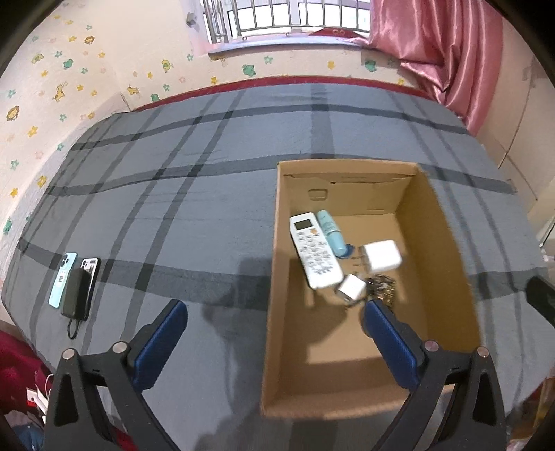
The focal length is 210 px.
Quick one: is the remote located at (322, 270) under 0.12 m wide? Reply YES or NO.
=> YES.
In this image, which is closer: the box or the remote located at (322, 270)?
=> Going with the box.
